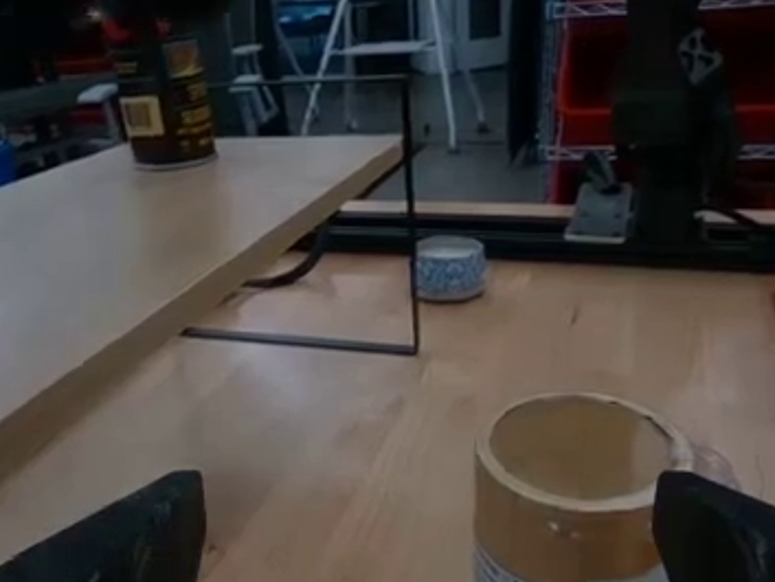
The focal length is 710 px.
Quick one: tapping the upright tan canister @ (574, 574) to move it farther from the dark jar @ (167, 91). left or right side, as seen in the image?
Answer:
Left.
In a Ken Burns effect going from the upright tan canister @ (574, 574) to the dark jar @ (167, 91), does the view drift right or left?
Answer:
Left.
